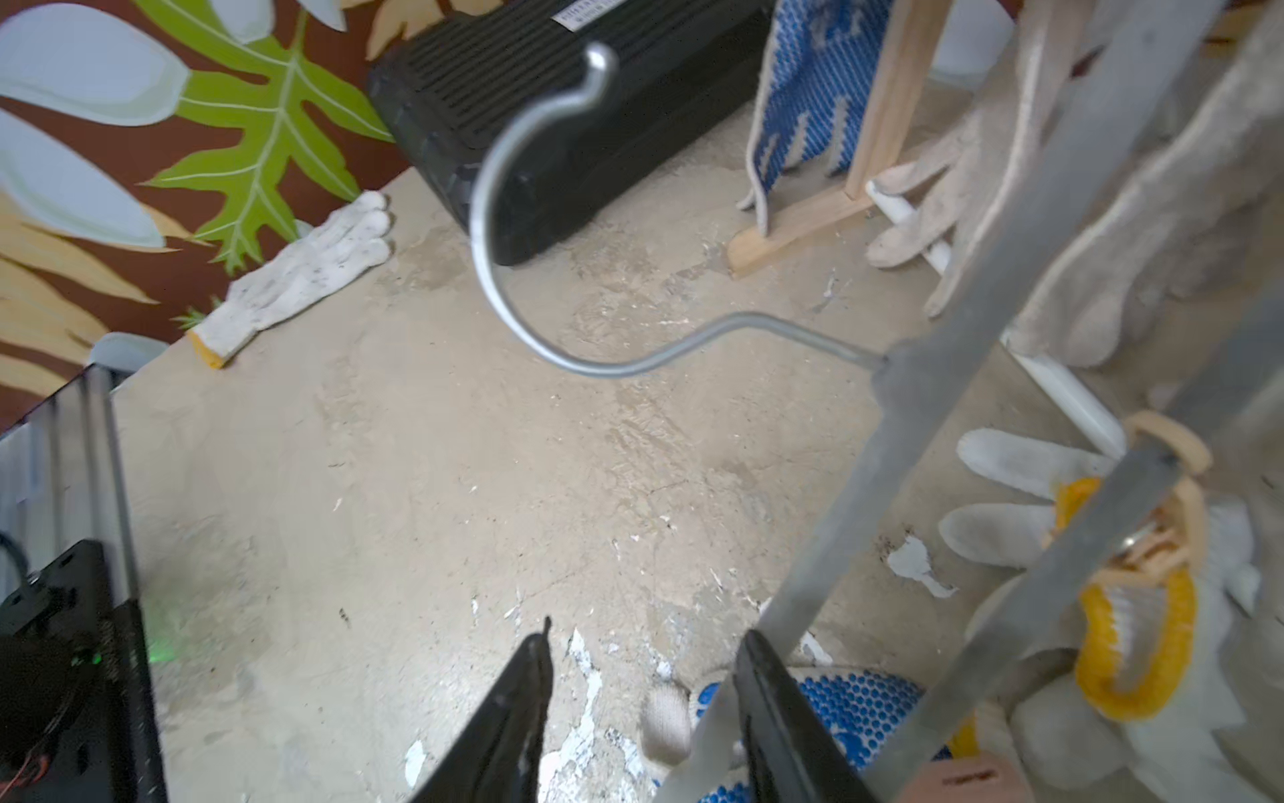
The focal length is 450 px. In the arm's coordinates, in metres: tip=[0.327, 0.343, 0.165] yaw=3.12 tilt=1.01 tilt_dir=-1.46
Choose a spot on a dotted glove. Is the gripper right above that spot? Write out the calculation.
Dotted glove: pixel (834, 701)
Spot straight below the gripper: (701, 674)
Offset right in the image ≈ 0.057 m
Offset up in the image ≈ -0.010 m
Image right, in the arm's axes = (cos(yaw), sin(yaw)) = (cos(3.12), sin(3.12)) = (-1.000, 0.022)
Image up, in the arm's axes = (-sin(yaw), cos(yaw)) = (-0.022, -1.000)
Move = offset right × image right + offset up × image up = 0.057 × (-1.000, 0.022) + (-0.010) × (-0.022, -1.000) = (-0.057, 0.011) m
Target = tip + move = (0.327, 0.343) + (-0.057, 0.011) = (0.270, 0.354) m
Distance to move = √((-0.057)² + 0.011²) = 0.058 m
Lined up (within 0.02 m)? 0.058 ≥ 0.02, so no
